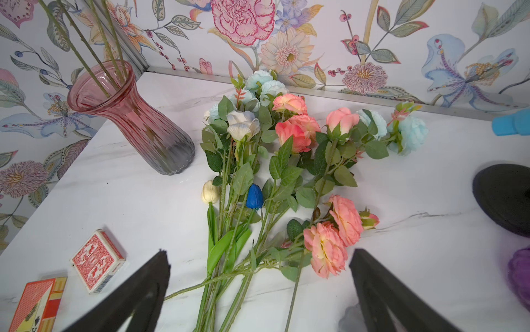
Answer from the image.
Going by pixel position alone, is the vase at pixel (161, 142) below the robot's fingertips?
No.
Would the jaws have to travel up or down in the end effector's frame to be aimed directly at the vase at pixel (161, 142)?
Down.
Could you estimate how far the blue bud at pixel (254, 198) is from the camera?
34.5 centimeters.
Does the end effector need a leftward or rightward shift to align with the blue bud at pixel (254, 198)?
Left.
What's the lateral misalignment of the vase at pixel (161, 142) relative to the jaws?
Left: 19.8 centimeters.
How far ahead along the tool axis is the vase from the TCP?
28.0 centimeters.
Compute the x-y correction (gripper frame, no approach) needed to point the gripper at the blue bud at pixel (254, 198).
Left: 1.0 centimeters, down: 12.8 centimeters.
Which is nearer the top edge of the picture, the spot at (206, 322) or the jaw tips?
The jaw tips.
